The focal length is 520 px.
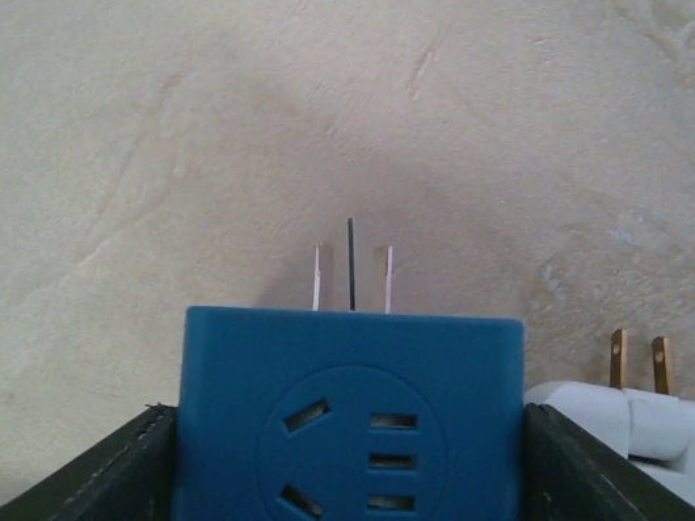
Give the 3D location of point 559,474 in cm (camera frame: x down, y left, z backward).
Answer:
(3.2, -3.1, -7.6)

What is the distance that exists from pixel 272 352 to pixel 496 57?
0.12 meters

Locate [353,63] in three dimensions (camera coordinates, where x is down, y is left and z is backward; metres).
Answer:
(-0.059, -0.002, -0.154)

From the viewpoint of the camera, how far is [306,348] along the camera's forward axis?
85 mm

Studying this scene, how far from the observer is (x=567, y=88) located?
15.4cm

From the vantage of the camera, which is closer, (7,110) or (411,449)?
(411,449)

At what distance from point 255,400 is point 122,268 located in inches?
3.23

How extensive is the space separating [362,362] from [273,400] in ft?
0.05

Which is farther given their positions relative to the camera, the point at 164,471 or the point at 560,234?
the point at 560,234

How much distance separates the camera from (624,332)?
143 millimetres

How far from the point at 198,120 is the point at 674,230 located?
0.14 metres

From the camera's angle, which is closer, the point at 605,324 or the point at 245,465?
the point at 245,465

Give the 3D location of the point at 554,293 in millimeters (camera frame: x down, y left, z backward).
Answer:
(9, -59, -147)

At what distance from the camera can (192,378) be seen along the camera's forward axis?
84 mm

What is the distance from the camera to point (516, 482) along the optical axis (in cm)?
8.3

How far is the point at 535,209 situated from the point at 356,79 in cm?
6.6

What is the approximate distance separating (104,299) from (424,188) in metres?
0.10

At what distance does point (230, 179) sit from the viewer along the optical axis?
149 mm

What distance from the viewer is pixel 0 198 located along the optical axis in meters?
0.15

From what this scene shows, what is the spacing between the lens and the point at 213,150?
15.0 centimetres

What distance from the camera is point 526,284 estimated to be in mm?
147
